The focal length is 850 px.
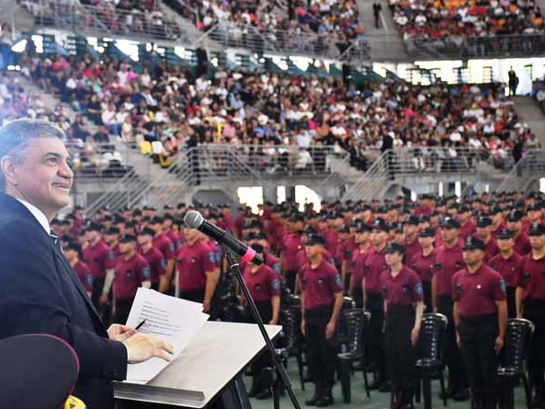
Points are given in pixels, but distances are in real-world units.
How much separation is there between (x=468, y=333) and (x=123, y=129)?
14148 millimetres

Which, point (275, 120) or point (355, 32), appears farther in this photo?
point (355, 32)

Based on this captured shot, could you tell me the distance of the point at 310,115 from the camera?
27.1 meters

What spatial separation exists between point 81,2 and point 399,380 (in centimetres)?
1983

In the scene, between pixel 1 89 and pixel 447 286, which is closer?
pixel 447 286

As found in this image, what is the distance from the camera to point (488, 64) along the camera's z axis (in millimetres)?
37011

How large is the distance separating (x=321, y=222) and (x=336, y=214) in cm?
31

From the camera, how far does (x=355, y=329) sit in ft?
29.2

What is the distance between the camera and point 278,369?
3.05 metres

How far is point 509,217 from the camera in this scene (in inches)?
489

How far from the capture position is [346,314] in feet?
29.4

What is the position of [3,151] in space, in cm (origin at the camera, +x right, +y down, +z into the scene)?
(-84, -17, 265)

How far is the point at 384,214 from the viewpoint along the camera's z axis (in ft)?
48.6

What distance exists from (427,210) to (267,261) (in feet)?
27.0

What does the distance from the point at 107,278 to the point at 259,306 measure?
9.98 feet

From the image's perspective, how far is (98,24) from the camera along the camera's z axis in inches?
977

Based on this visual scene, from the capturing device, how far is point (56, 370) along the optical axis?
1.67 m

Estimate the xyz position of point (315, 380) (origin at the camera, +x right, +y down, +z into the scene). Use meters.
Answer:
(0.46, 1.86, 8.99)

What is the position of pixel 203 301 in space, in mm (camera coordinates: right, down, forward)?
(-872, 1232, 10742)

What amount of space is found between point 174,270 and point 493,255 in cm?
506

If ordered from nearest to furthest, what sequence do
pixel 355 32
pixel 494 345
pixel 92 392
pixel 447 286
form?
1. pixel 92 392
2. pixel 494 345
3. pixel 447 286
4. pixel 355 32

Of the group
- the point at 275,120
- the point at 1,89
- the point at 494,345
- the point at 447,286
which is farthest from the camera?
the point at 275,120
